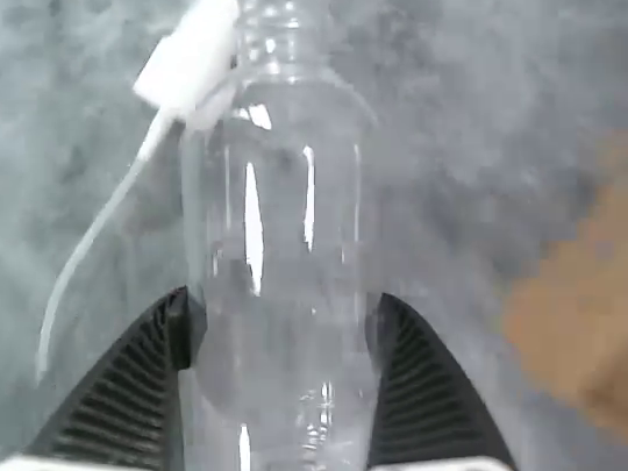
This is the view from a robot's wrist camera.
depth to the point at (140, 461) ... 8.4 centimetres
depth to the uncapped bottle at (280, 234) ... 13.5 centimetres
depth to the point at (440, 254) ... 18.0 centimetres
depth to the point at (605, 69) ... 16.9 centimetres
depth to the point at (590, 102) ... 17.0 centimetres
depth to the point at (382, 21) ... 16.5 centimetres
